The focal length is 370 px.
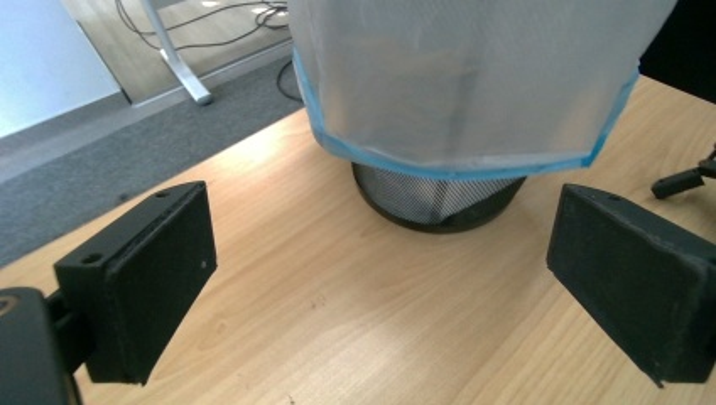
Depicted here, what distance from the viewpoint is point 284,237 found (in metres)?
0.378

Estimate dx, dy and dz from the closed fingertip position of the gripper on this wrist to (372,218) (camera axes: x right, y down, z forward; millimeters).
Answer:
(7, 11, 276)

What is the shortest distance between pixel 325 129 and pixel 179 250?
0.217 meters

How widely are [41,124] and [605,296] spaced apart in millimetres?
1846

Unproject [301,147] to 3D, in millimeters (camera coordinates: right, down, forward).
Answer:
(-68, -68, 459)

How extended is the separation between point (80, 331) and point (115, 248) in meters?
0.015

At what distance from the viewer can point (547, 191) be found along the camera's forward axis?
1.316ft

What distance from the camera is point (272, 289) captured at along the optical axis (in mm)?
343

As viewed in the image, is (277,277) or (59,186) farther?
(59,186)

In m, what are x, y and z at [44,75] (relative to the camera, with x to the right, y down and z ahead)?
(-1.136, -0.463, 1.323)

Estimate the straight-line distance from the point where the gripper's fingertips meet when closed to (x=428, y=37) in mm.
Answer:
124

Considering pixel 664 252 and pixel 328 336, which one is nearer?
pixel 664 252

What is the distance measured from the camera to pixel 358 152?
0.287 meters

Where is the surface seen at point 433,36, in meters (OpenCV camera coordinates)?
(0.040, -0.086, 0.189)

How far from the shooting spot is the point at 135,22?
1982mm

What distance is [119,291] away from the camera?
0.205 ft

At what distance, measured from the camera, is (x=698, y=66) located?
1.092m

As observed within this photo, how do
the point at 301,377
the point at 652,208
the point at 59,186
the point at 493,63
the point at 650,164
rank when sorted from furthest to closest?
the point at 59,186, the point at 650,164, the point at 652,208, the point at 301,377, the point at 493,63

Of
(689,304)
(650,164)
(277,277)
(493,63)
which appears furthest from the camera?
(650,164)

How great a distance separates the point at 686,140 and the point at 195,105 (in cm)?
158.2

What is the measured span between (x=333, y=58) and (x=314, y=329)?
222 mm

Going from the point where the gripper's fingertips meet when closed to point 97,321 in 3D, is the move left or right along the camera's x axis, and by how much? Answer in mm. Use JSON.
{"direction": "left", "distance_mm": 55}

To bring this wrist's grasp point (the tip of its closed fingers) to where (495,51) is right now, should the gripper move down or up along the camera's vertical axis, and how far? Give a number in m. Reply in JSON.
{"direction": "up", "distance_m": 0.085}

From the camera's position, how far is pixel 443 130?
24.4 cm

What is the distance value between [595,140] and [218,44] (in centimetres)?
193.9

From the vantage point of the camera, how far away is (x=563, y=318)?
0.316m
